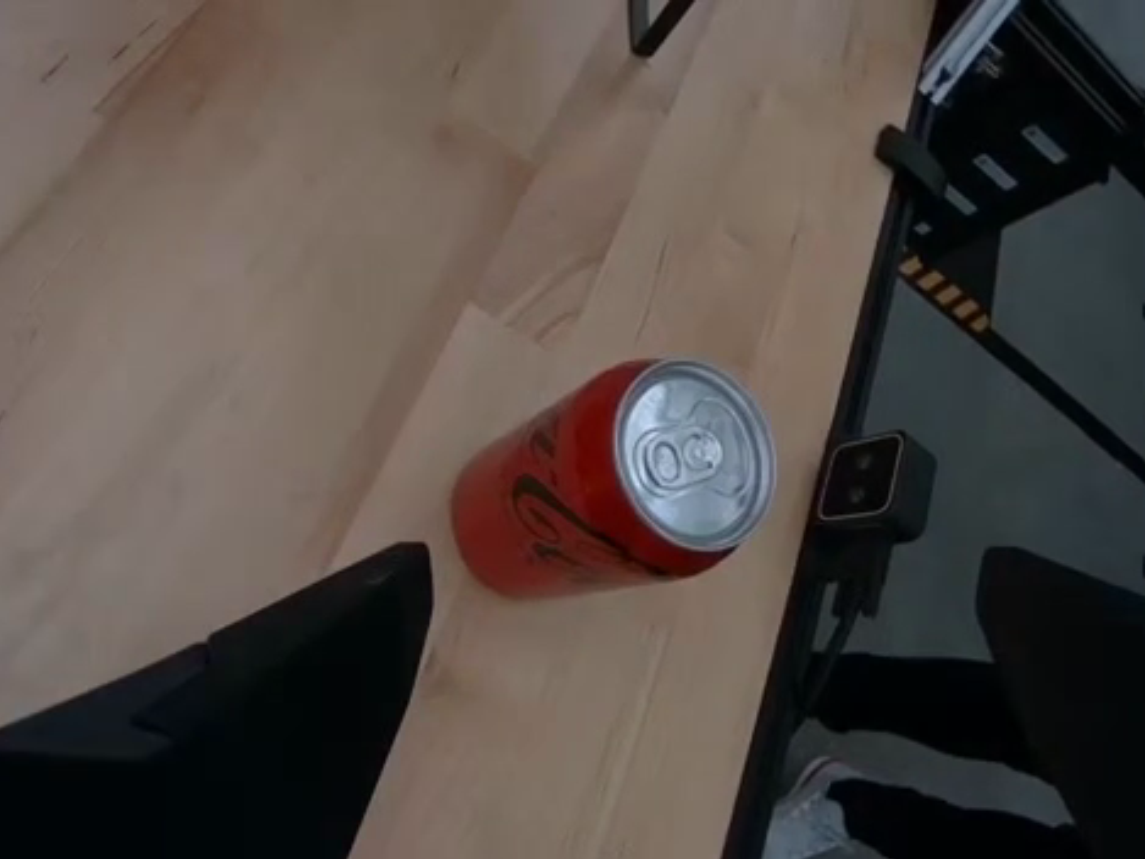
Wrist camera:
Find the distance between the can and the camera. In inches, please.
~8.1 inches
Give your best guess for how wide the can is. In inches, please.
~2.3 inches
